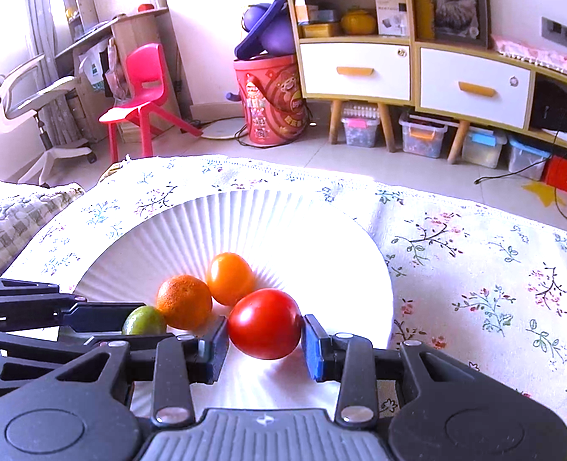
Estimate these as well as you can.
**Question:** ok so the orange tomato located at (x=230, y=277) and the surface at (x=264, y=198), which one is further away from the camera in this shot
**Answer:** the surface at (x=264, y=198)

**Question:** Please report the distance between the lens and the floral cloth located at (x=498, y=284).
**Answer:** roughly 20.0 centimetres

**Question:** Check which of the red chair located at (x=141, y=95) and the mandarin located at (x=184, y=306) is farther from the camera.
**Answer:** the red chair

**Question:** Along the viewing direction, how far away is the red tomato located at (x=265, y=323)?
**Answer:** roughly 12.6 centimetres

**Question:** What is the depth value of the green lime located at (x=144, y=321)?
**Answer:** roughly 16.0 centimetres

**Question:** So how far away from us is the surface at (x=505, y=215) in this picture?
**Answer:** roughly 25.9 centimetres

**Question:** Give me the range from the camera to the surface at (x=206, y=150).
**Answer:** roughly 126.7 centimetres

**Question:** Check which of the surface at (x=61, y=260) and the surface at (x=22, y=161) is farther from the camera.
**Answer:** the surface at (x=22, y=161)

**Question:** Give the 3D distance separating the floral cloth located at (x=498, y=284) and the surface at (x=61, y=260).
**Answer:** roughly 41.2 centimetres

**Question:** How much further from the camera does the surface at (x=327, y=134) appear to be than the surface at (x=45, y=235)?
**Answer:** roughly 90.9 centimetres

